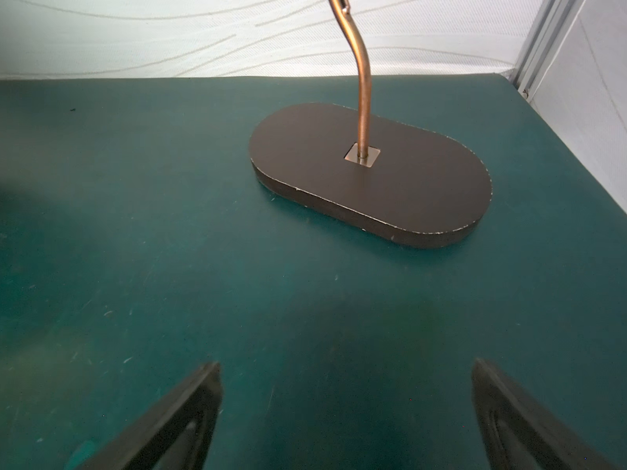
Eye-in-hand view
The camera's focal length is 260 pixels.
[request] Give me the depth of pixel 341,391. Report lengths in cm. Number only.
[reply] 15.2
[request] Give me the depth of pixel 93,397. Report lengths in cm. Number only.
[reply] 16.0
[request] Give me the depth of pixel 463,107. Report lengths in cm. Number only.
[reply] 32.2
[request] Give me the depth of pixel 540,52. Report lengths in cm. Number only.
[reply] 31.5
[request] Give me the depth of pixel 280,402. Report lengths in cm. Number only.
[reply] 15.1
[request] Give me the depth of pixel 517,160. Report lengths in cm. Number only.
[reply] 25.9
